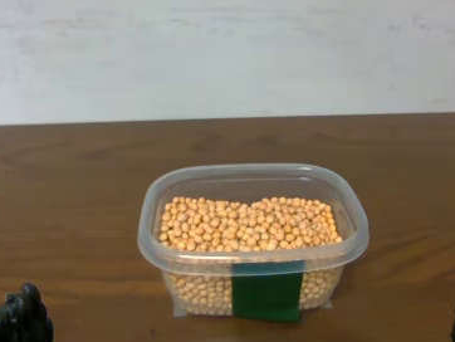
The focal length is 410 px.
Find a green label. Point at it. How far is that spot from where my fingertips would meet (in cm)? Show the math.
Where the fingertips would meet: at (241, 331), depth ≈ 9.5 cm
Green label: at (264, 292), depth ≈ 27.5 cm
Forward = object depth − fingertip depth = 27.5 − 9.5 = 18.0 cm
Right of the fingertips ≈ 1.5 cm
Down from the fingertips ≈ 4.0 cm
Distance = √(forward² + right² + down²) = √(18.0² + 1.5² + 4.0²) = 18.5 cm
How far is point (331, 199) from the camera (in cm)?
33.3
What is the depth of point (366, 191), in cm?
44.3
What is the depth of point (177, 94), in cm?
59.2
